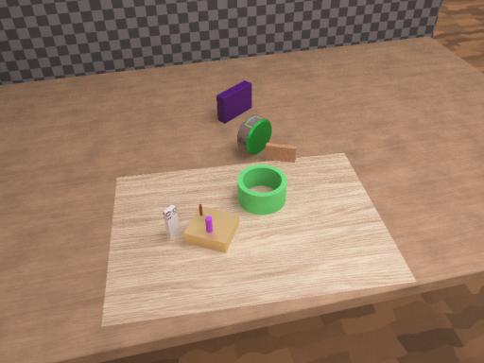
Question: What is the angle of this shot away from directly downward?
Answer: 50 degrees

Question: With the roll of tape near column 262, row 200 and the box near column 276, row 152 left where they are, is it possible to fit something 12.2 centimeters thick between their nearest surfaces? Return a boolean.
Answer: False

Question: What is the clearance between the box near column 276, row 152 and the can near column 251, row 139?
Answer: 1.8 centimeters

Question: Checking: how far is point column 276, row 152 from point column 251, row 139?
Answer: 6.2 centimeters

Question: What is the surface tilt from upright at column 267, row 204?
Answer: 0 degrees

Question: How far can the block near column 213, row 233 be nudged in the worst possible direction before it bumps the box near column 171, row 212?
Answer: 2.0 centimeters

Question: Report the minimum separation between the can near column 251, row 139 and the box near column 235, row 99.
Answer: 11.2 centimeters

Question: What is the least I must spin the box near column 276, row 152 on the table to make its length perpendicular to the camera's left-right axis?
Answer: 76 degrees

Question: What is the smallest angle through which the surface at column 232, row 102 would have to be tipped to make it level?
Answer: 90 degrees

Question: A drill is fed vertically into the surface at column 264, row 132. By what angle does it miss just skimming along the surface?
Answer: 0 degrees

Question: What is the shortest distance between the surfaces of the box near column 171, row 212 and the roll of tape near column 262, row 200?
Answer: 13.2 centimeters

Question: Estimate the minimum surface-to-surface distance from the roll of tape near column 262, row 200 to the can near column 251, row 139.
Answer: 7.8 centimeters

